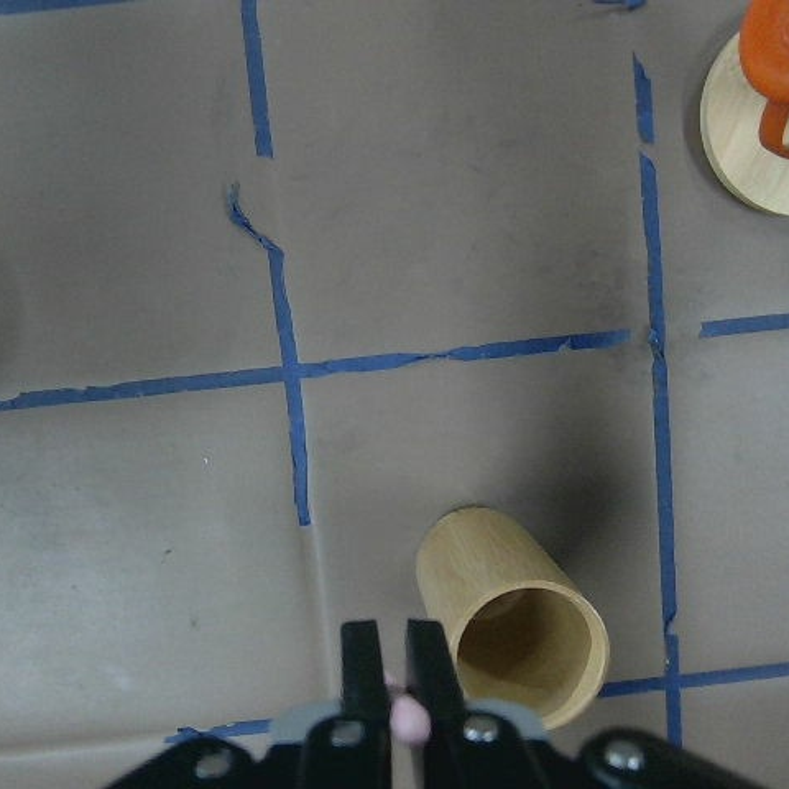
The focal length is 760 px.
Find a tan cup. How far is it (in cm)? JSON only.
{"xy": [526, 640], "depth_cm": 45.9}
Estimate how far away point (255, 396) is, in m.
0.491
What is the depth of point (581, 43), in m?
0.465
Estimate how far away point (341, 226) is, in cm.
47.7
